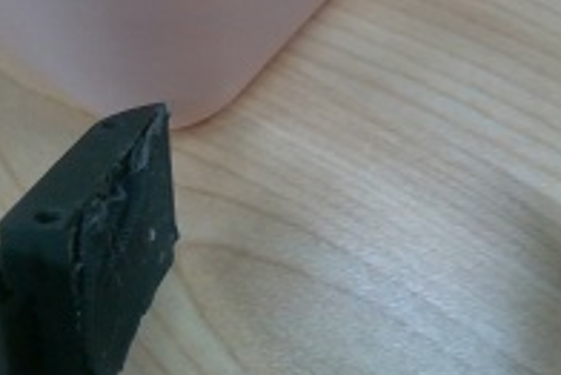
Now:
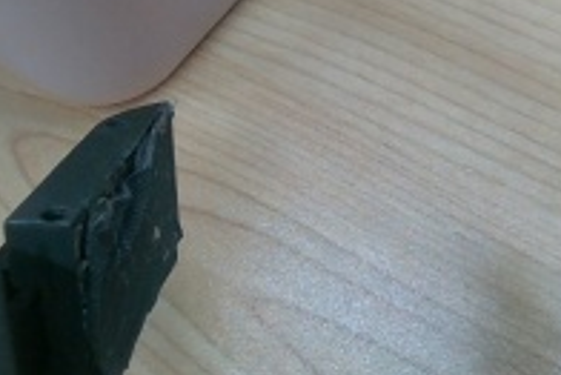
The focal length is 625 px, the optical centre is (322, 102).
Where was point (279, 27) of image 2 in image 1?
[374, 42]
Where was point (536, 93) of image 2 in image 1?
out of view
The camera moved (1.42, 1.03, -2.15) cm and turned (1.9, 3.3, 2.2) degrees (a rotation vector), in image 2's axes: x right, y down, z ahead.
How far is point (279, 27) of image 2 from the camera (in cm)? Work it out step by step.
Match in image 1: (374, 42)
Lens distortion: small
Corrected for the turn = (374, 42) rotated by (-1.9, -3.3, -2.2) degrees = (336, 62)
Shift in x = 336 - 279 = 57 px
Pixels from centre = 336 - 322 = 14 px
Depth = (focal length × move right - pixels from centre × move ahead) / shift = (625 × 1.42 - 14 × (-2.15)) / 57 = (887.5 - (-30.1)) / 57 = 917.6 / 57 = 16.1 cm
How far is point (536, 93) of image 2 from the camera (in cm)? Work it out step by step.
Match in image 1: out of view, so can't triangulate
Depth ≈ 14.7 cm
